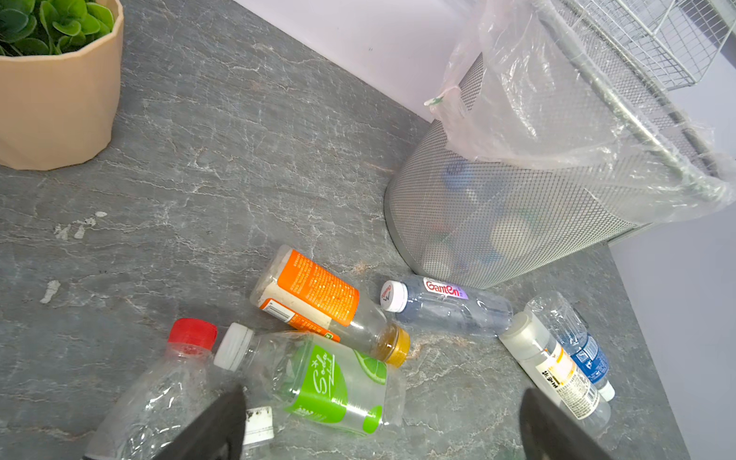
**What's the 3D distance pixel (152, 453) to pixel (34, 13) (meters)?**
roughly 0.279 meters

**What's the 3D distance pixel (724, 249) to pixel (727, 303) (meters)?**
roughly 0.111 meters

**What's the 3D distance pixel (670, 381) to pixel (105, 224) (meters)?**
roughly 1.026 meters

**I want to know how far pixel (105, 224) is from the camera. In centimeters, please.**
roughly 28.4 centimeters

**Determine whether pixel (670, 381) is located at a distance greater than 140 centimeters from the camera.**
no

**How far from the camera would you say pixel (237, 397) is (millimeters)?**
roughly 93 millimeters

